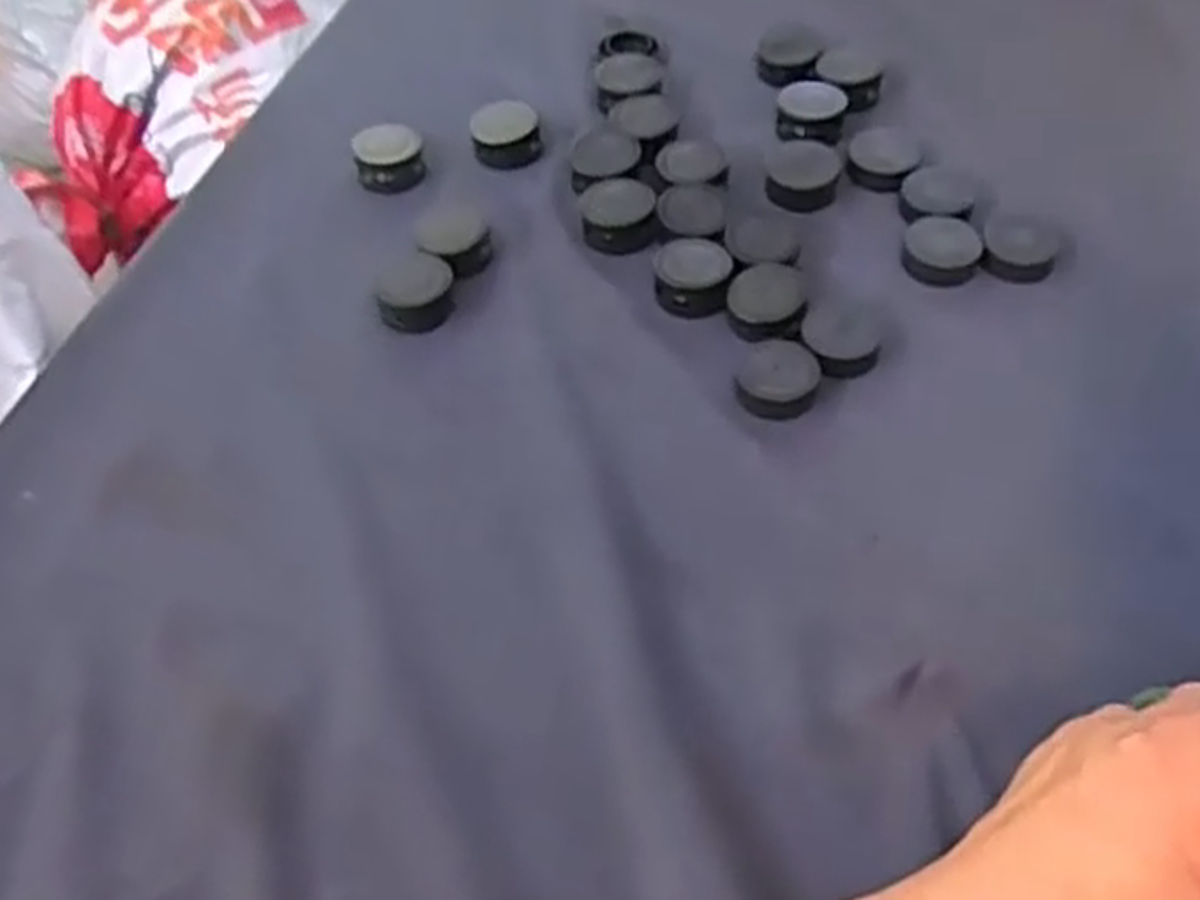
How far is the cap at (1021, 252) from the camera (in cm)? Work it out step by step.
Edge pixels: (984, 247), (1059, 247)
True size ~ 3.3 cm
Apparent size = 1059 - 984 = 75 px
Focal length ~ 1240 px
Depth = focal length * true size / apparent size = 1240 * 3.3 / 75 = 54.6 cm
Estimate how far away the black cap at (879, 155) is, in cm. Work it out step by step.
Edge pixels: (846, 159), (921, 159)
True size ~ 3.5 cm
Apparent size = 921 - 846 = 75 px
Depth = focal length * true size / apparent size = 1240 * 3.5 / 75 = 57.9 cm
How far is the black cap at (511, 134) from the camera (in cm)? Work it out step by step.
Edge pixels: (470, 134), (540, 134)
True size ~ 3.4 cm
Apparent size = 540 - 470 = 70 px
Depth = focal length * true size / apparent size = 1240 * 3.4 / 70 = 60.2 cm
